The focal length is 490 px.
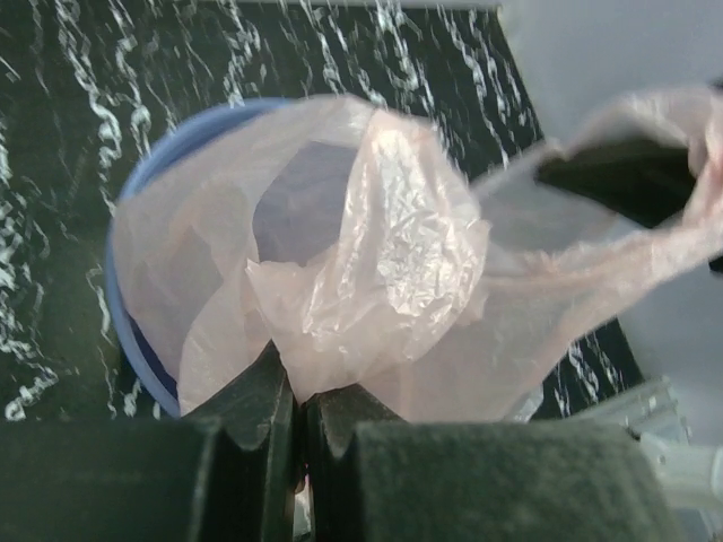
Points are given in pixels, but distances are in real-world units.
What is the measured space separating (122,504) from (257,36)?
0.755 meters

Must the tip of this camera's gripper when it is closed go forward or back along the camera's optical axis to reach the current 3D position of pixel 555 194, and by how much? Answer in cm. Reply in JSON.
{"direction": "forward", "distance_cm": 8.2}

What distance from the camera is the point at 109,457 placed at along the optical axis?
3.0cm

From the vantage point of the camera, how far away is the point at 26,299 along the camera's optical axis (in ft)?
1.526

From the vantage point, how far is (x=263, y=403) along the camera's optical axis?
0.085 metres

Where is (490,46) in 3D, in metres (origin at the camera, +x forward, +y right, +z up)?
(0.899, 0.228, 0.400)

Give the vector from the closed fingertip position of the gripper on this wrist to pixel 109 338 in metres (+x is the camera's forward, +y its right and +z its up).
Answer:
(0.343, -0.249, -0.052)

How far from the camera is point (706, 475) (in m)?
0.509

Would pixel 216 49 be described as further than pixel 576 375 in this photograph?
No

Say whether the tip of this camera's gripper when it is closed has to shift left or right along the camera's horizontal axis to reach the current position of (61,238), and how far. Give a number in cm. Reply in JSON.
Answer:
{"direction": "left", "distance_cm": 30.7}

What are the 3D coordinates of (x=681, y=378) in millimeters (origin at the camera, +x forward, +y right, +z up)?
(825, 504, -171)

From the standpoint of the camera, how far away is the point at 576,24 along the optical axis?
853mm

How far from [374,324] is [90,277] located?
49.4 centimetres

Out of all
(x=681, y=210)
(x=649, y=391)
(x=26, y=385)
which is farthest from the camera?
(x=649, y=391)

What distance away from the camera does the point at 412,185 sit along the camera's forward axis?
11.7cm

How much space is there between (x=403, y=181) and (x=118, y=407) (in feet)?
1.556

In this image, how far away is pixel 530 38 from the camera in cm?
93.1

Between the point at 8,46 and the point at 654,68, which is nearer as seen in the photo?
the point at 8,46

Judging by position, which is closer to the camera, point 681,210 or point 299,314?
point 299,314

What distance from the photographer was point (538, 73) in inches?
36.49

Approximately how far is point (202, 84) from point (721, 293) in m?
0.778

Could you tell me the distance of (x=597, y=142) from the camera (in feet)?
0.680

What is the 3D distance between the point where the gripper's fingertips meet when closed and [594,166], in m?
0.140

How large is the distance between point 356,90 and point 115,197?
38.7 centimetres

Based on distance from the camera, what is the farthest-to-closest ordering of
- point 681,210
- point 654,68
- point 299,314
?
point 654,68 → point 681,210 → point 299,314

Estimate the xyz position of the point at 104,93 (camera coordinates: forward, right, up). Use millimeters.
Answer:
(561, -312, 217)

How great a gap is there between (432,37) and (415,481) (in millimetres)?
912
